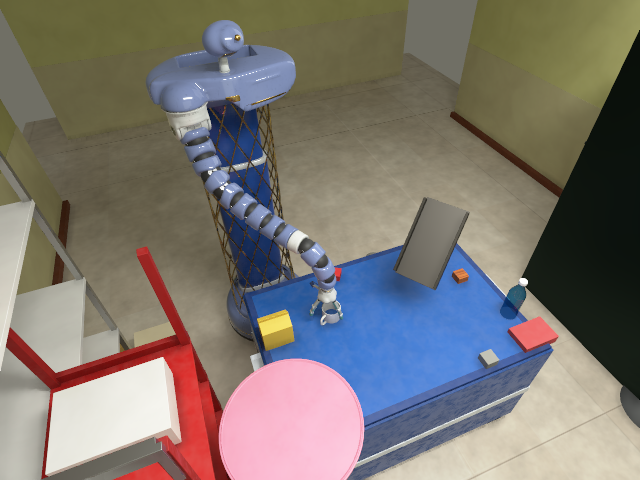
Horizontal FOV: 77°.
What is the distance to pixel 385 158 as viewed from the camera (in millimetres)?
4326

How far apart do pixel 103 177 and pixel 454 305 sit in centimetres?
381.6

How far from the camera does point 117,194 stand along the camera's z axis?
401.6 cm

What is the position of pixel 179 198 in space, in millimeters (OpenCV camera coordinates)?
(-1368, -404, 3936)

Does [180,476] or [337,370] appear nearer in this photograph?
[180,476]

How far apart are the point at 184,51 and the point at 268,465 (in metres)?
4.639

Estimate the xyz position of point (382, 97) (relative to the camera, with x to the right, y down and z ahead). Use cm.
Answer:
(83.3, -189.9, 538.8)

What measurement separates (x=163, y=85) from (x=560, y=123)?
341.0cm

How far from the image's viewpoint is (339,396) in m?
1.535

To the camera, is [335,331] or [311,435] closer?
[311,435]

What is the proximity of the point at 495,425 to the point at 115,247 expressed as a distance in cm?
315.1

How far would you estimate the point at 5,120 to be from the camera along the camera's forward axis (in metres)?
3.143

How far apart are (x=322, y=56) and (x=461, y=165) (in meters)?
2.447

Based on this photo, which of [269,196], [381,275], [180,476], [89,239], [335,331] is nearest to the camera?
[180,476]

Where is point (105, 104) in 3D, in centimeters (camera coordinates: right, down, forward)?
(-251.1, -158.6, 473.2)

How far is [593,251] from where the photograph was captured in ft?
7.815

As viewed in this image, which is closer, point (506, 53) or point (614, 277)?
point (614, 277)

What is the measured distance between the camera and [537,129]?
12.569 feet

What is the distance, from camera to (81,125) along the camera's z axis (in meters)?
4.784

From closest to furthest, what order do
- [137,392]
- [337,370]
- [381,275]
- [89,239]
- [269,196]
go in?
[137,392] → [337,370] → [381,275] → [269,196] → [89,239]

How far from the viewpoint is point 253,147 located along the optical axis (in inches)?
80.78

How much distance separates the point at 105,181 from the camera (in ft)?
13.732

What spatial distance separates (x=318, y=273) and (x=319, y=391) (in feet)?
1.540
